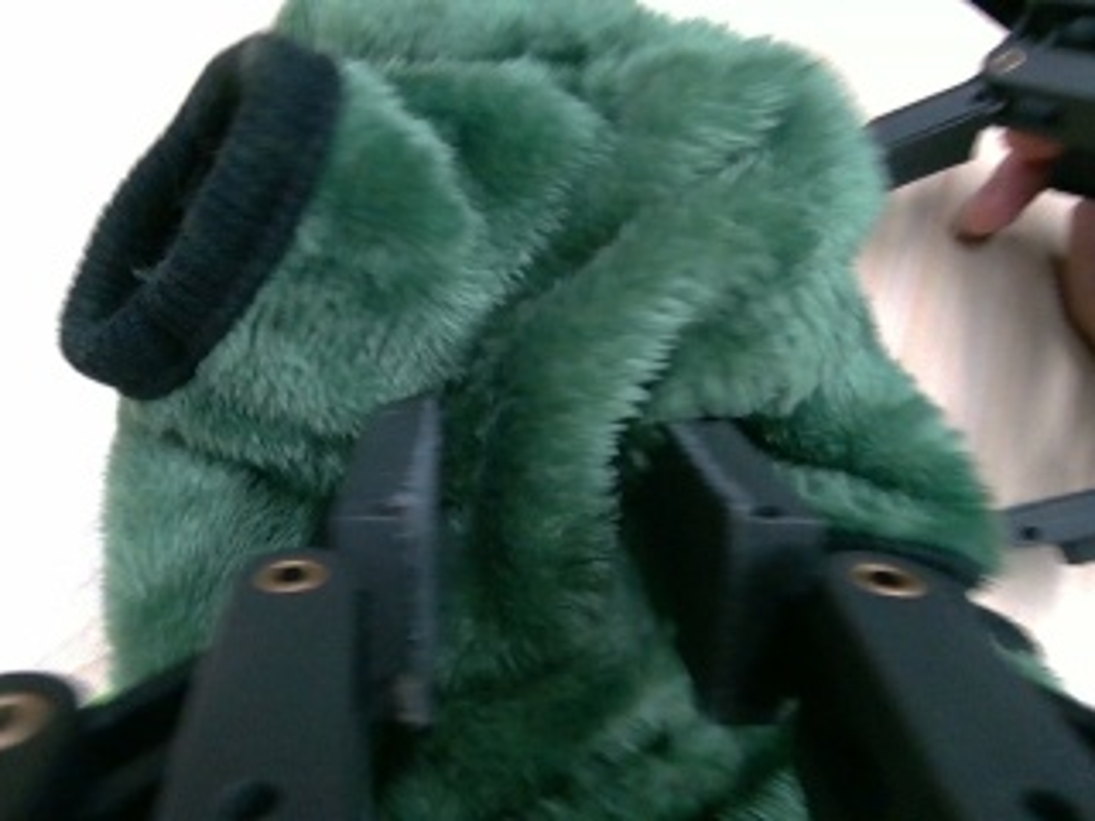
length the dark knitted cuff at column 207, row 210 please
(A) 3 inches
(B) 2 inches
(B)
